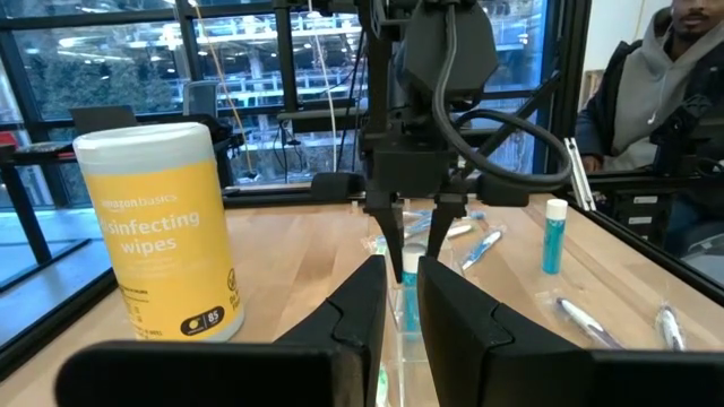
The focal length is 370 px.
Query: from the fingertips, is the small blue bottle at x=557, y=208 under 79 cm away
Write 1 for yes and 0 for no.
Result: 1
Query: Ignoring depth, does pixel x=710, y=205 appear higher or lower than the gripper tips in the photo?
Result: higher
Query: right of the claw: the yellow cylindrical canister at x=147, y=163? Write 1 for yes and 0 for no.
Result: 0
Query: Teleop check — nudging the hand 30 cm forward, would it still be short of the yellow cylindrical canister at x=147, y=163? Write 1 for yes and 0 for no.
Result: 0
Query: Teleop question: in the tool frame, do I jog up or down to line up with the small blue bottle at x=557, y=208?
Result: down
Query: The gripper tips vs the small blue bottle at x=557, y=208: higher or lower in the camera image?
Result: lower
